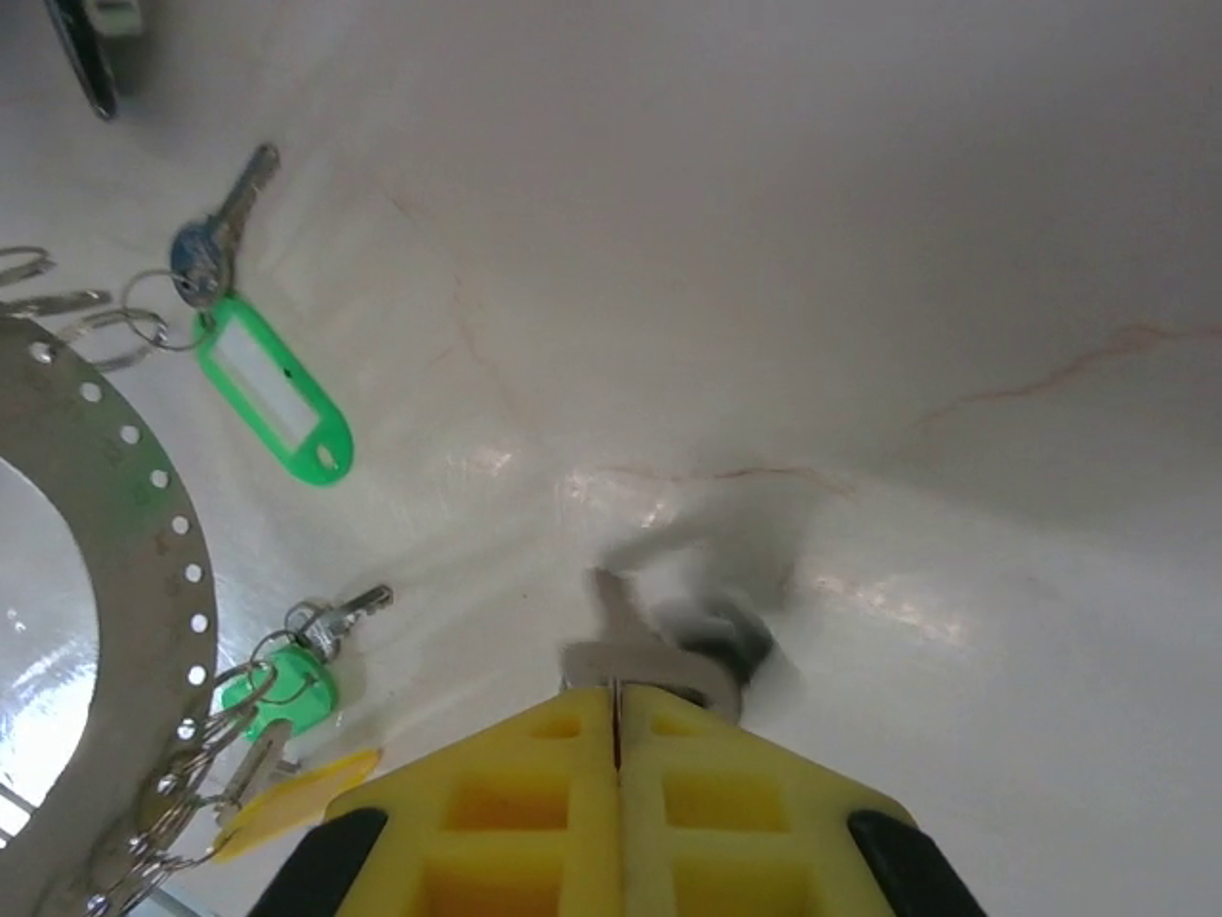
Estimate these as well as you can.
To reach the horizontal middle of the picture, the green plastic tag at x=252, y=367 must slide right.
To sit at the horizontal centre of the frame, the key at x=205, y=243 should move right.
